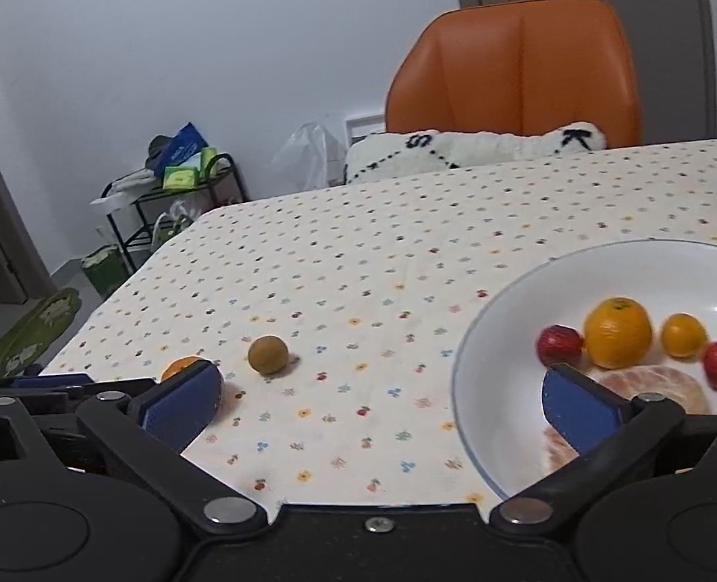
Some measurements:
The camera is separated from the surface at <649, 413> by 0.08 m.
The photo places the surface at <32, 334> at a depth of 2.19 m.
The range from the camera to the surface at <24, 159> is 2.32 m.
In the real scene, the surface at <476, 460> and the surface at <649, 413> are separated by 0.12 m, point to point.
